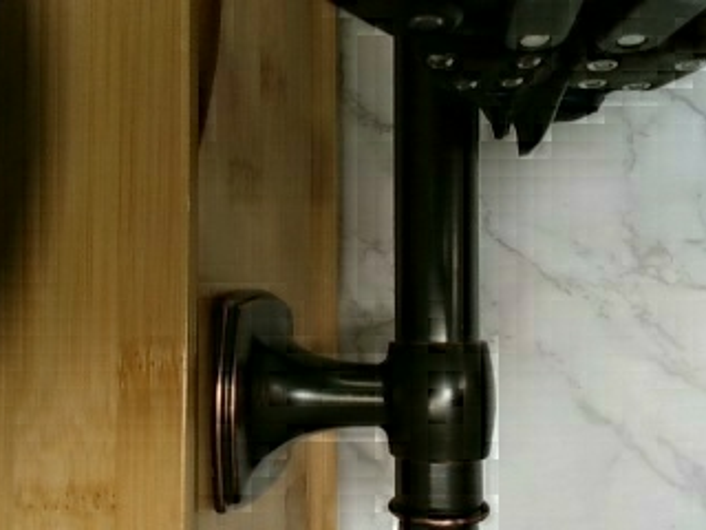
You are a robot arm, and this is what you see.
Query: Estimate how far from the lens the spot at x=568, y=361 is. In cm, please. Tell me briefly.
Result: Maybe 24.4 cm.
Query: The spot at x=561, y=153 vs the spot at x=157, y=352: is the first one nearer the camera? Yes or no?
Result: No.
Query: Compute the depth of the spot at x=362, y=290 in camera coordinates. In cm, please. Tell me briefly.
Result: 25.0 cm or so.
Query: From the camera, how far is the spot at x=548, y=394? In cm, please. Tell me briefly.
Result: About 24.5 cm.
Query: Report the depth value at the spot at x=676, y=138. In cm, please. Tell me briefly.
Result: It's roughly 24.1 cm from the lens.
